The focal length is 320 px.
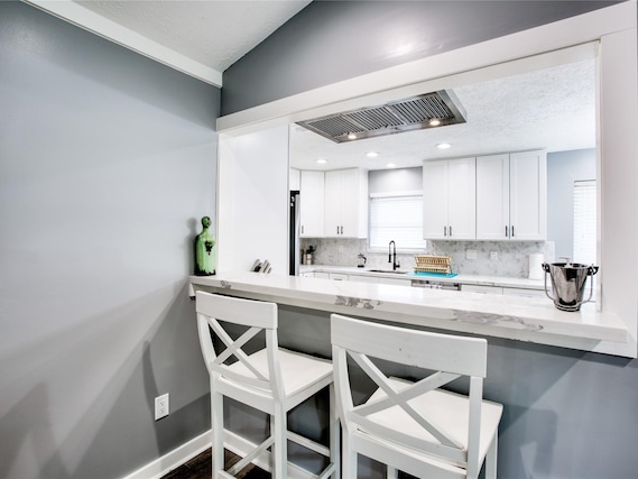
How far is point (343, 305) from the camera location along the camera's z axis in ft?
4.52

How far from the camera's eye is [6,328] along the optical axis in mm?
1367

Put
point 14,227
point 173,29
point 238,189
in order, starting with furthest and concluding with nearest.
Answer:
1. point 238,189
2. point 173,29
3. point 14,227

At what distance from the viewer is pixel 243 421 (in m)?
2.00

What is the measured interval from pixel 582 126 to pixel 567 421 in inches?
109

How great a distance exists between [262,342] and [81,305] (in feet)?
2.99

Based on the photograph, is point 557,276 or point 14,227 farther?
point 14,227

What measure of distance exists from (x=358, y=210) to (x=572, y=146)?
8.55ft

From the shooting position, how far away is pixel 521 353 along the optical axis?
3.55ft

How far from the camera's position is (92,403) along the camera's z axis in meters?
1.60

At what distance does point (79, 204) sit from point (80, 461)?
4.00 feet

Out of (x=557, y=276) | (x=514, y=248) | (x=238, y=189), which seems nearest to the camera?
(x=557, y=276)

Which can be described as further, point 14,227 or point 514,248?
point 514,248

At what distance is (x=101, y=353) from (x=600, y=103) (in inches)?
91.8

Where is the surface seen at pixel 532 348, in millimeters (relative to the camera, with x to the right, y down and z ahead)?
(742, 378, 1063)

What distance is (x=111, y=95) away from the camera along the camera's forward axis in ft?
5.42

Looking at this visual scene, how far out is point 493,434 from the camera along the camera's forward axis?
3.08 feet

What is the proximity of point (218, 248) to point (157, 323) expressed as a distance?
0.56 metres

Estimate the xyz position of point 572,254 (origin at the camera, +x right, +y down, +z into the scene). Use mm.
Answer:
(2882, 166, 3451)

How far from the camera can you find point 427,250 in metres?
4.37

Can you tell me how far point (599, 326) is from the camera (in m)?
0.86

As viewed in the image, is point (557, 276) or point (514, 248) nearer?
point (557, 276)

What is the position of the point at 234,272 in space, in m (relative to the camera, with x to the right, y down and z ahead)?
(-0.57, 0.22, 2.21)
